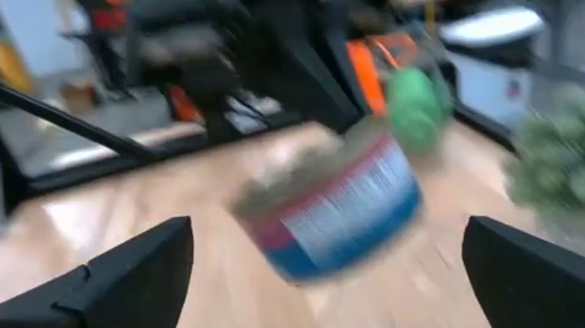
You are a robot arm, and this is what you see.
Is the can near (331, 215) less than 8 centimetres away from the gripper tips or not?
yes
